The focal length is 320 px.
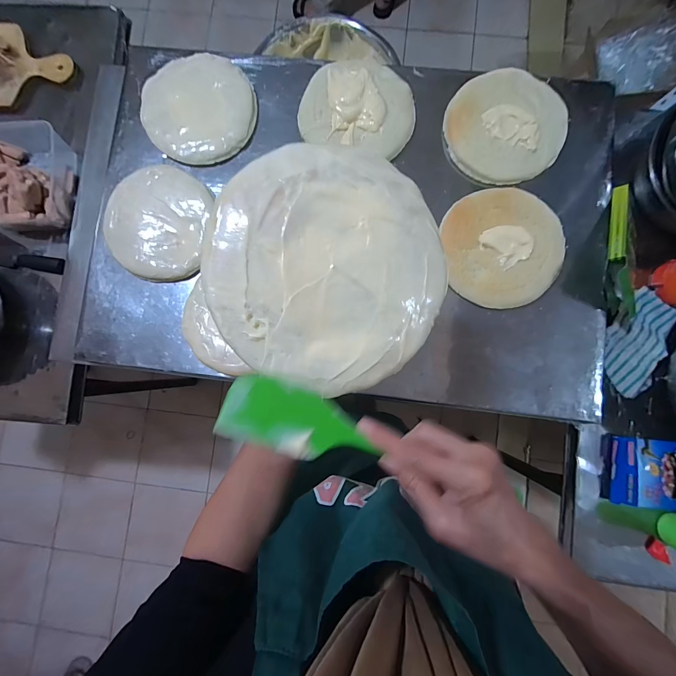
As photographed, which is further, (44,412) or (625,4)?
(625,4)

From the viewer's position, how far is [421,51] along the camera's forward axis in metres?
1.412

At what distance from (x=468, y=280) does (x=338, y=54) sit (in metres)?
0.775

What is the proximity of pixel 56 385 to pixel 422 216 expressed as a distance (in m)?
0.750

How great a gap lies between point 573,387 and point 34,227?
3.435ft

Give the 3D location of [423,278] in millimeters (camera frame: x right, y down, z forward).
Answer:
(73, -51, 271)

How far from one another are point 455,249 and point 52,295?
77.8 centimetres

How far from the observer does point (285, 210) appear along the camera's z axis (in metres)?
0.245

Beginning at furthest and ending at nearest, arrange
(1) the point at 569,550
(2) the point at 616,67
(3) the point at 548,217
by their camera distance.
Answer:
1. (2) the point at 616,67
2. (1) the point at 569,550
3. (3) the point at 548,217

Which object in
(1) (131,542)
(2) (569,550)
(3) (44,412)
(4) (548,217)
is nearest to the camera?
(4) (548,217)

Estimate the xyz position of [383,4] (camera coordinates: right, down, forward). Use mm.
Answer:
(199, -1462, 1384)

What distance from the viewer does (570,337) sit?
1.702 feet

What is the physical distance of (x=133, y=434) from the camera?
131.5cm

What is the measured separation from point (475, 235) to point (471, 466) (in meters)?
0.427

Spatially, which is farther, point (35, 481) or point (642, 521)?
point (35, 481)

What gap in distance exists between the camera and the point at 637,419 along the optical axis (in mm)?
603

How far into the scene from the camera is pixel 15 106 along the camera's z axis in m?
0.683

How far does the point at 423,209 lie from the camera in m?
0.276

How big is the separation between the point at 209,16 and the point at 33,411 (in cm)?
175.3

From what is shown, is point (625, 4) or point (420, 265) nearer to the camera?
point (420, 265)

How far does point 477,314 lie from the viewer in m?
0.534

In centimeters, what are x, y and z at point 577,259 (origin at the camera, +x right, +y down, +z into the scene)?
(42.4, -13.8, 55.9)

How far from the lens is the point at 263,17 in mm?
1453
